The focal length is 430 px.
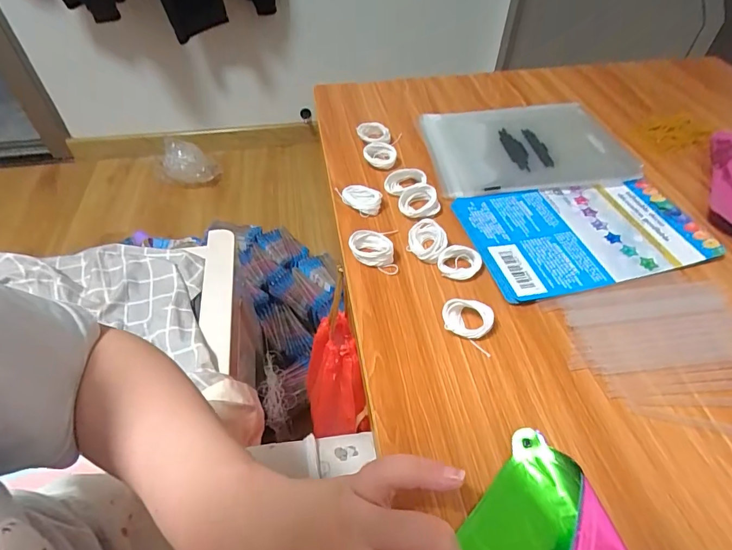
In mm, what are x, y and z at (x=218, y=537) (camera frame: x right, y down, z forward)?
(-75, 134, 219)

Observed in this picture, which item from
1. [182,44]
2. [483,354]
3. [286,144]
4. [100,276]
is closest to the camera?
[483,354]

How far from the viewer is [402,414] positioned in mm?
255

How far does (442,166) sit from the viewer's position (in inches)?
17.74

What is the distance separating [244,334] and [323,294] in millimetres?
225

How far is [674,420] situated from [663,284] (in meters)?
0.11

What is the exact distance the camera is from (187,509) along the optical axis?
23.3 centimetres

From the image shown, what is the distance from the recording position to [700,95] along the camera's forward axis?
0.56 m

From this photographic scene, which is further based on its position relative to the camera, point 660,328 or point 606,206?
point 606,206

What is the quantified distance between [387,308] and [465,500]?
13.1 centimetres

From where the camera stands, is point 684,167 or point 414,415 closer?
point 414,415

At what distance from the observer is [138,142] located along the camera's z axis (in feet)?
5.43

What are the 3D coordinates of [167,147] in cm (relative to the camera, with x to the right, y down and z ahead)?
(-71.9, -46.1, 155.4)

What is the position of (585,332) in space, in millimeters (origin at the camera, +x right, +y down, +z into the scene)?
(148, 39, 290)

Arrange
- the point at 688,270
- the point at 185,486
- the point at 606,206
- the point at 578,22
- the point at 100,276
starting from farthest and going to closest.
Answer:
the point at 100,276
the point at 578,22
the point at 606,206
the point at 688,270
the point at 185,486

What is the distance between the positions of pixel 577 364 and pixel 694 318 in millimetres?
96

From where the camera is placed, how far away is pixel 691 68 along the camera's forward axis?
56.6 centimetres

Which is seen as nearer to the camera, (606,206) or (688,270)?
(688,270)

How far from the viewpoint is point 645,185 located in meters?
0.39

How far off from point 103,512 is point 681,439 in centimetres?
45.7

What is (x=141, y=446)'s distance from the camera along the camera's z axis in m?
0.26

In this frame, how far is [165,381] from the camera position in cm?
31.7

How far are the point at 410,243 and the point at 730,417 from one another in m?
0.23
